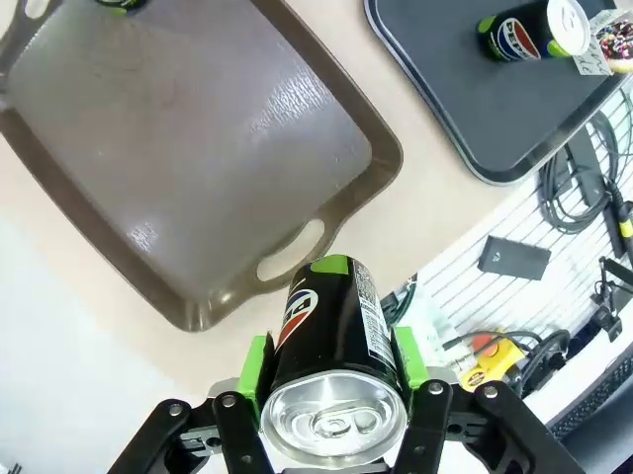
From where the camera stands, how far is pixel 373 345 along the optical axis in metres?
0.116

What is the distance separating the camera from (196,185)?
324 mm

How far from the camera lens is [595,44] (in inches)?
10.10

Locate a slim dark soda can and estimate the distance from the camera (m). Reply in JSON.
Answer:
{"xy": [331, 337], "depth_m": 0.117}

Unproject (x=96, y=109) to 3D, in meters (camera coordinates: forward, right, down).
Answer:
(0.284, -0.212, -0.128)

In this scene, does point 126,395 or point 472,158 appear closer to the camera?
point 472,158

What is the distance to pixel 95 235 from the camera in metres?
0.315

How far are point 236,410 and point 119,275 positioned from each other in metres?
0.322

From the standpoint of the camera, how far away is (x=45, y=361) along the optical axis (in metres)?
0.394

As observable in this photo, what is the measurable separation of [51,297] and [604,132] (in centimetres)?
92.3

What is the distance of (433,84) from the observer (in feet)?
1.019

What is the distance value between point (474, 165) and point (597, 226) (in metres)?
0.478

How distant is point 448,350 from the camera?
0.572 meters

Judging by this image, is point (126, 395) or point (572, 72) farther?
point (126, 395)

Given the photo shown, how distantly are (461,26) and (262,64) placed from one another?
0.199 metres

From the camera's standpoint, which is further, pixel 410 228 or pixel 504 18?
pixel 410 228

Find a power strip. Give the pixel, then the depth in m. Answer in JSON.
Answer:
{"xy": [590, 181], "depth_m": 0.518}

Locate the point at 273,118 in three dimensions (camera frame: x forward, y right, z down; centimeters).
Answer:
(30.9, -3.9, -11.2)

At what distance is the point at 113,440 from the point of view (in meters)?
0.467
